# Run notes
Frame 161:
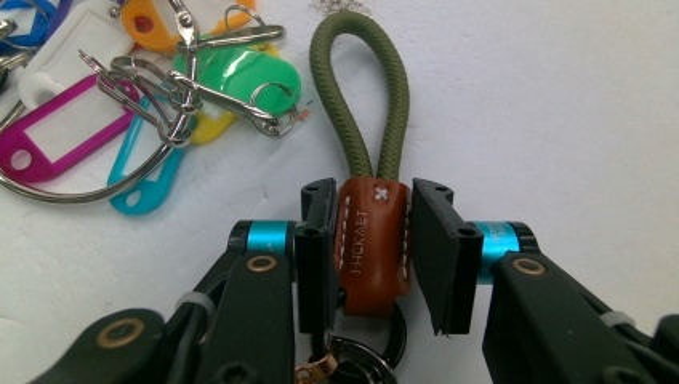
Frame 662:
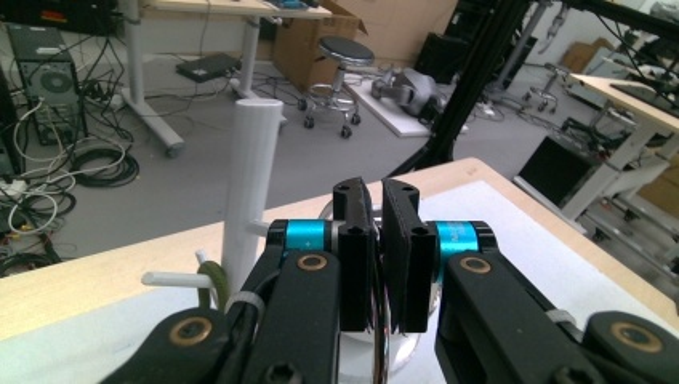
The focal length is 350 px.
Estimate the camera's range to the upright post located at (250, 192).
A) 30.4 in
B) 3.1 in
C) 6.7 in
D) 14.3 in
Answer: C)
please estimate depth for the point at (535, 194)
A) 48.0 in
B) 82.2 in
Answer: B)
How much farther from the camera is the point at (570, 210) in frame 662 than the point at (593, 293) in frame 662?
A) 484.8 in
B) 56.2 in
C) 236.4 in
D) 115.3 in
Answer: B)
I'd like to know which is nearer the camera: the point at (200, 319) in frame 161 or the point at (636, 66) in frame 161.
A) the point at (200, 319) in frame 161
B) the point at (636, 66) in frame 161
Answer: A)
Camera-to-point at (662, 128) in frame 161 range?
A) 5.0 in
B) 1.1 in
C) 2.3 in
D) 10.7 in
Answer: A)
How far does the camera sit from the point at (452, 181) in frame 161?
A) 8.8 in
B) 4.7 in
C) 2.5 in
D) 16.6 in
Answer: B)
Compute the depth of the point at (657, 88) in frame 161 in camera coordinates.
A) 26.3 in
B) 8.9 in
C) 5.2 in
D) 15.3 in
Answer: C)
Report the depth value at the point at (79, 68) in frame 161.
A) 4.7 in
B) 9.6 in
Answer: A)
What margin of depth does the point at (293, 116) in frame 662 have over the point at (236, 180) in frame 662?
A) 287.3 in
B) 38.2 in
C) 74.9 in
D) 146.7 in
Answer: C)
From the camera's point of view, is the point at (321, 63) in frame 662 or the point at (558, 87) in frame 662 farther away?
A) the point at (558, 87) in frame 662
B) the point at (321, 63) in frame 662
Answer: A)
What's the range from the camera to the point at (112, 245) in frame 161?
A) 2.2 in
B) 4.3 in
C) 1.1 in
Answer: B)
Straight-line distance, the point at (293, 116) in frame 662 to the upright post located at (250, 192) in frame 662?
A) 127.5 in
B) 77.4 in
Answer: B)
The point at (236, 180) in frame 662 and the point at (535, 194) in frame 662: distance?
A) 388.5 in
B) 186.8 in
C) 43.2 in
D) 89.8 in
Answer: D)
